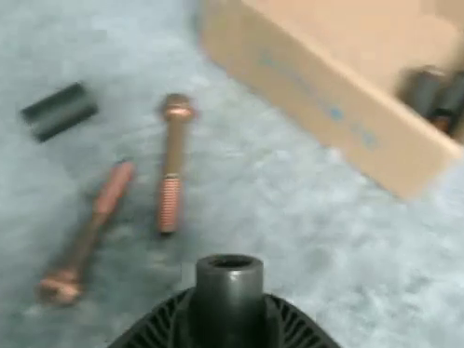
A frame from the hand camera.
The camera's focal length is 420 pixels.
Before I do anything, I need to know how wide the loose black sleeve is. Report lengths in mm. Format: JSON
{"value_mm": 19}
How long is the loose black sleeve physically? Report lengths in mm. Format: JSON
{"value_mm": 34}
